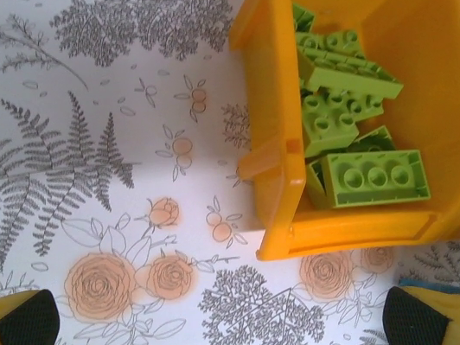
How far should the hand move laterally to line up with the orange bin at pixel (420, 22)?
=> Approximately 12.4 cm right.
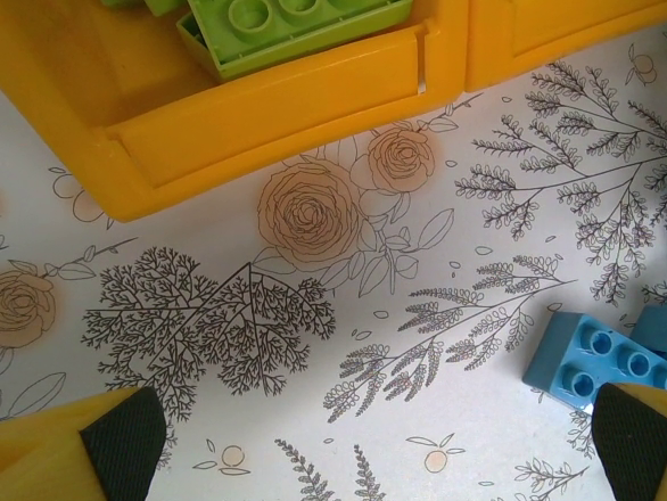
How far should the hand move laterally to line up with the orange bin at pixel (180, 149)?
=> Approximately 5.6 cm left.
